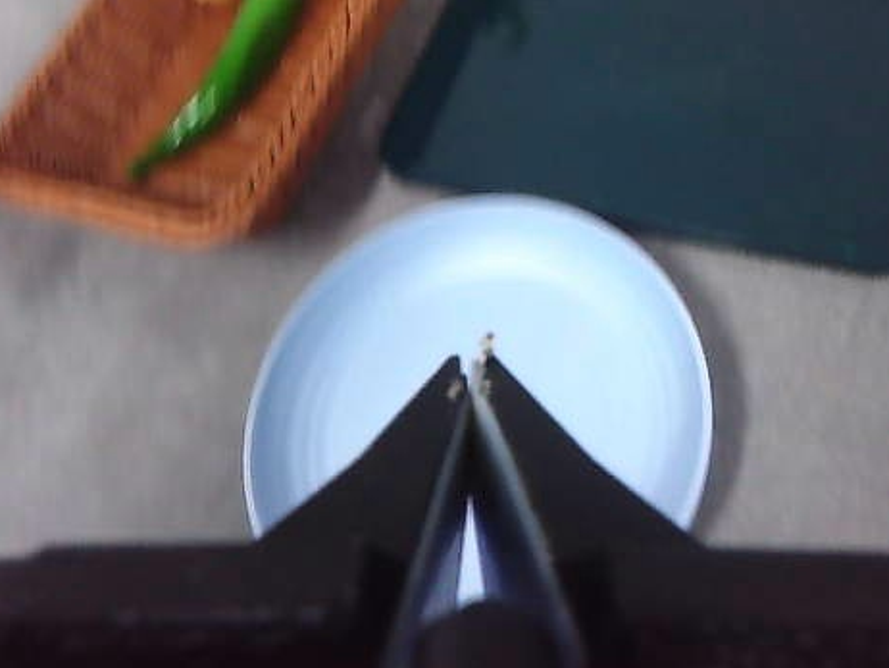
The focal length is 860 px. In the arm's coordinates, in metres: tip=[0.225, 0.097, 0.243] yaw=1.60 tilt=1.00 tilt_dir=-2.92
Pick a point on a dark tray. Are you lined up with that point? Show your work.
Dark tray: pixel (687, 106)
Going straight down, the gripper lands at: (639, 630)
Error right in the picture ≈ 0.049 m
Error up in the picture ≈ 0.225 m
Picture right, in the arm's axes = (cos(yaw), sin(yaw)) = (cos(1.60), sin(1.60)) = (-0.029, 1.000)
Picture up, in the arm's axes = (-sin(yaw), cos(yaw)) = (-1.000, -0.029)
Move = error right * picture right + error up * picture up = 0.049 * (-0.029, 1.000) + 0.225 * (-1.000, -0.029) = (-0.226, 0.042) m
Goal = tip + move = (0.225, 0.097) + (-0.226, 0.042) = (-0.001, 0.139) m
Distance to move = sqrt((-0.226)^2 + 0.042^2) = 0.230 m
Lined up (within 0.02 m)? 0.230 >= 0.02, so no
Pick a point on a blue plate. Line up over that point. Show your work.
Blue plate: pixel (401, 310)
Going straight down, the gripper lands at: (639, 630)
Error right in the picture ≈ -0.099 m
Error up in the picture ≈ 0.142 m
Picture right, in the arm's axes = (cos(yaw), sin(yaw)) = (cos(1.60), sin(1.60)) = (-0.029, 1.000)
Picture up, in the arm's axes = (-sin(yaw), cos(yaw)) = (-1.000, -0.029)
Move = error right * picture right + error up * picture up = -0.099 * (-0.029, 1.000) + 0.142 * (-1.000, -0.029) = (-0.139, -0.103) m
Goal = tip + move = (0.225, 0.097) + (-0.139, -0.103) = (0.086, -0.006) m
Distance to move = sqrt((-0.139)^2 + (-0.103)^2) = 0.173 m
Already lined up (within 0.02 m)? 0.173 >= 0.02, so no
